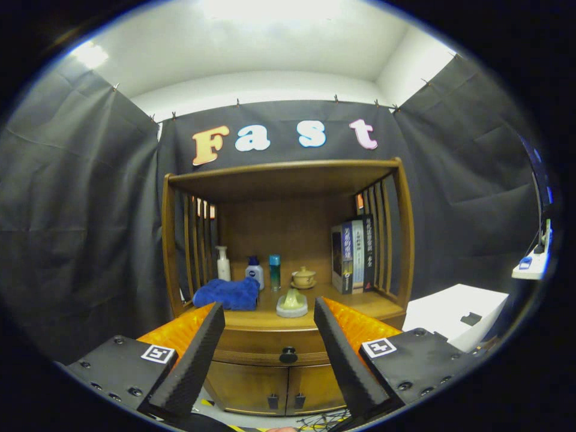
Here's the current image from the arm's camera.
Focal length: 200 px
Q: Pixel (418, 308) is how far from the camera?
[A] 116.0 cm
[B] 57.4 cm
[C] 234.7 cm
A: B
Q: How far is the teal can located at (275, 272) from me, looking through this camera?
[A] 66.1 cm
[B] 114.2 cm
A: A
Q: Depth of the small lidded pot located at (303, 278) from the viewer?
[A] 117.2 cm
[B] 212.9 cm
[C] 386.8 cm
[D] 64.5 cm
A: D
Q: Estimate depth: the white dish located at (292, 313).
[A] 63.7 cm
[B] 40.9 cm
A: B
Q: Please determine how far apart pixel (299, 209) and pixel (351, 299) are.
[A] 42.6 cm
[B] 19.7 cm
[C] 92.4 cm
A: A
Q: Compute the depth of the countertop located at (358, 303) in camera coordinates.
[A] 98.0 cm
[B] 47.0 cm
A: B
